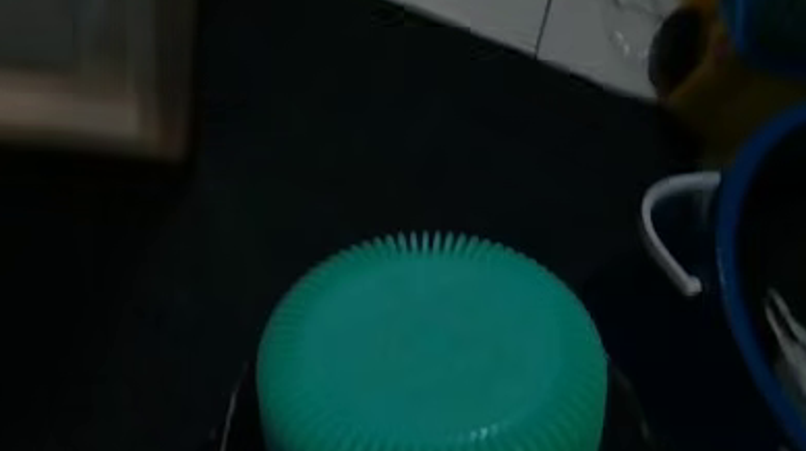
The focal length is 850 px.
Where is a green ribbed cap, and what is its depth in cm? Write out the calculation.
Pixel: (432, 367)
Opposite edges: (262, 417), (603, 417)
Size in pixels = 603 − 262 = 341 px
Real size ≈ 2.8 cm
Depth = focal length × real size ÷ size in pixels = 850 × 2.8 ÷ 341 = 7.0 cm
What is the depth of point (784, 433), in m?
0.551
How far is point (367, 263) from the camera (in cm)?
7.8
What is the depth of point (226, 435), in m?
0.078
